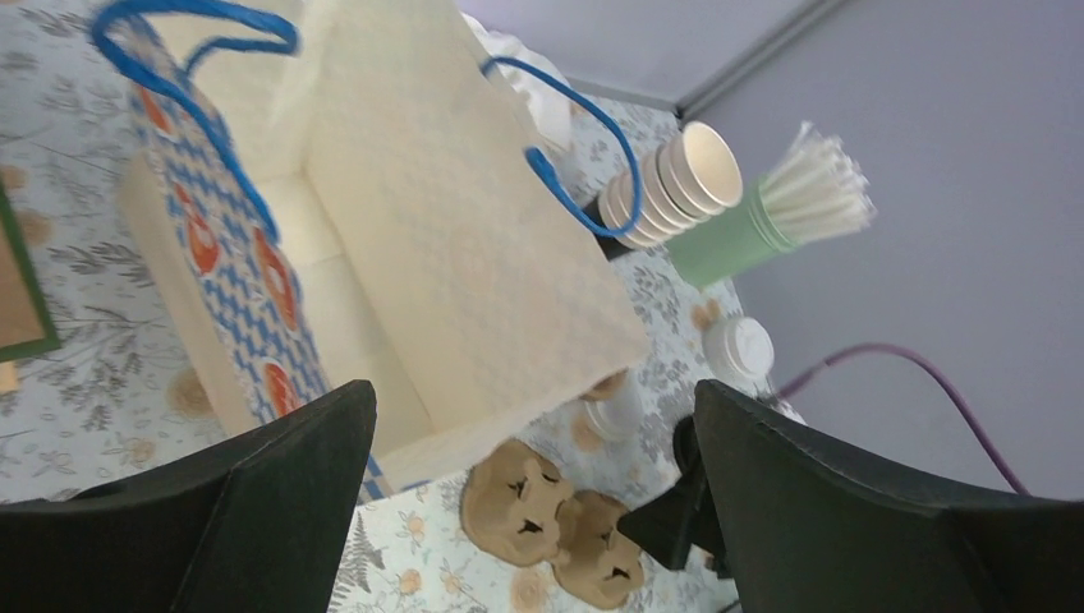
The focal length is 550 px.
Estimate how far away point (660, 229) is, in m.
0.56
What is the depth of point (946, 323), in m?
0.72
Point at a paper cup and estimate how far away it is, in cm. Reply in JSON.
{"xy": [698, 165], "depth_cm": 52.7}
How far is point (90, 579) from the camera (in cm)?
5.5
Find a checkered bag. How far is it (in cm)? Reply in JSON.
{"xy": [224, 224], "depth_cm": 25.8}
